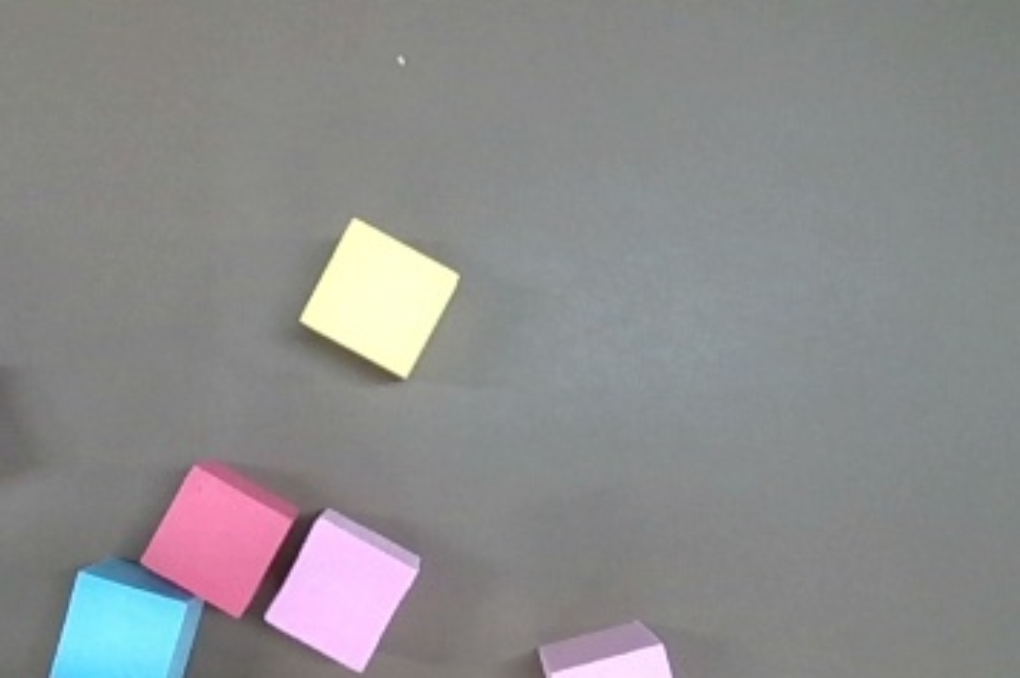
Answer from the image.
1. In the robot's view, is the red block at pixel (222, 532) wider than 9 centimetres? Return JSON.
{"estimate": false}
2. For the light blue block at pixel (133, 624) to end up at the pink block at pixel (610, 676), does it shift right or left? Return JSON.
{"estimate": "right"}
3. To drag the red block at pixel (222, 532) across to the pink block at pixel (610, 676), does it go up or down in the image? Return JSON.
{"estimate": "down"}
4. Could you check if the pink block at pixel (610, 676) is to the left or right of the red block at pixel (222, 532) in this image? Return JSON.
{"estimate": "right"}
